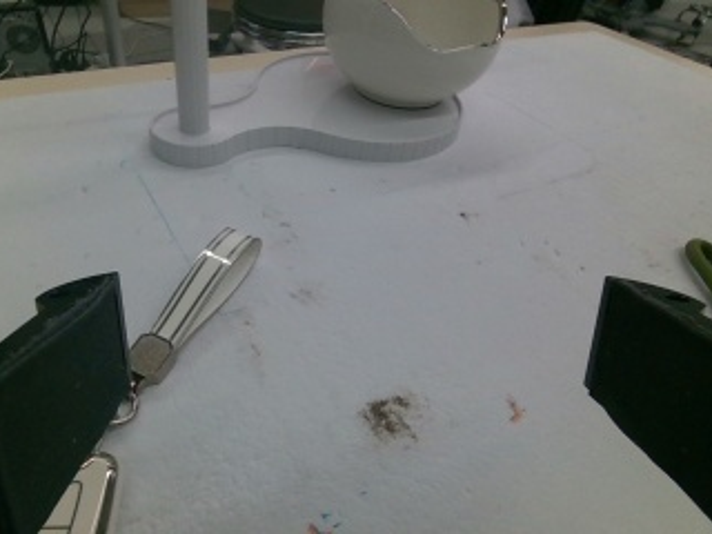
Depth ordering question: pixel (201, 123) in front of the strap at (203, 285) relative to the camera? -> No.
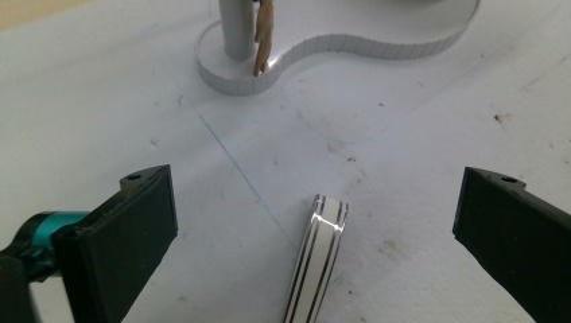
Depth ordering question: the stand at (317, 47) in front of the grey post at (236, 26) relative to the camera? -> No.
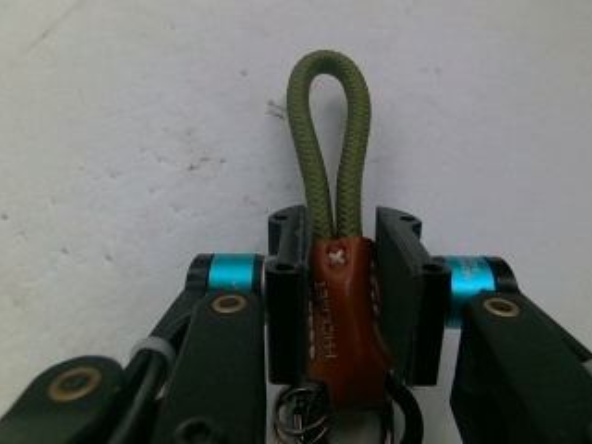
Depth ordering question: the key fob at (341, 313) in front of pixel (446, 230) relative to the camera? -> Yes.
